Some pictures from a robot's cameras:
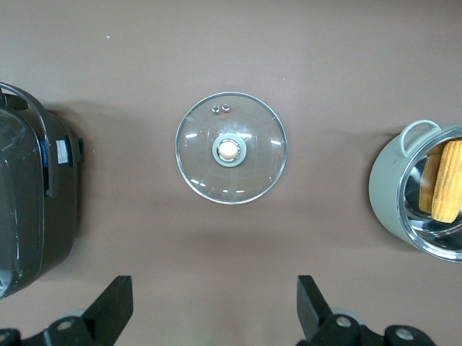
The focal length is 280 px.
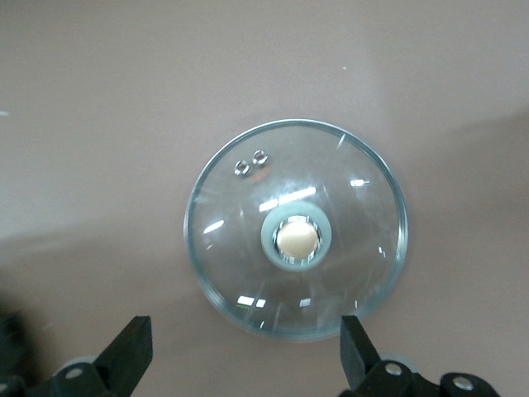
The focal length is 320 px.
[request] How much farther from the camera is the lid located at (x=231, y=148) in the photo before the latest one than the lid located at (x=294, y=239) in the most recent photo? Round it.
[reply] 26 cm.
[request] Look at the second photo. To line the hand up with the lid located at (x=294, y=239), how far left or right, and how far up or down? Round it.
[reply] 4 cm to the right, then 1 cm up.
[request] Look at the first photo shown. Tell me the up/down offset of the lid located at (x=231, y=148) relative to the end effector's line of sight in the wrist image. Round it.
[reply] 8 cm up.
